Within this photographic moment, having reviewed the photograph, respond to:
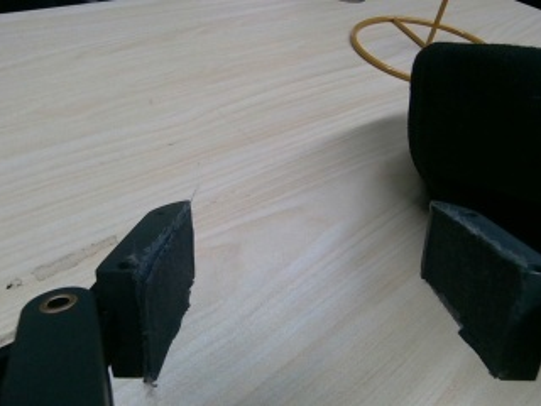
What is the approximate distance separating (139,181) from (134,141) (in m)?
0.040

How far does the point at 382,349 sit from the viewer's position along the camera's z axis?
16.4 centimetres

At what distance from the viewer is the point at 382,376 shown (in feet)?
0.512

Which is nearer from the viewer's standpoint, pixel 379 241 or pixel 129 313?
pixel 129 313

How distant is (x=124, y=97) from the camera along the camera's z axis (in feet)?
0.914

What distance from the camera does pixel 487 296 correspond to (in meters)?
0.076

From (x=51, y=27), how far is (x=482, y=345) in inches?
16.32

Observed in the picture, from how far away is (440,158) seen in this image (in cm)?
18.6

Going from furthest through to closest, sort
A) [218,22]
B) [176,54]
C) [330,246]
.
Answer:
[218,22] > [176,54] > [330,246]

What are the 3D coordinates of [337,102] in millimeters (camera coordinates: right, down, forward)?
(55, -83, 300)

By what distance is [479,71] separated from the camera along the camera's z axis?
162 mm

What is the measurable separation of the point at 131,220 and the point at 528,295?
0.183m

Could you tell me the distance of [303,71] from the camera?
0.330m

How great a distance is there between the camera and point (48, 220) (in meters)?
0.197

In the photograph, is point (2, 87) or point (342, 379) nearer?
point (342, 379)

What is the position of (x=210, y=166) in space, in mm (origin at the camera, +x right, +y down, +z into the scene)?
(-38, -23, 235)

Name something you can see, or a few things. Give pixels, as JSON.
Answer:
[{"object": "cap", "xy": [528, 127]}]

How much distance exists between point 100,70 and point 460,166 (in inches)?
10.99
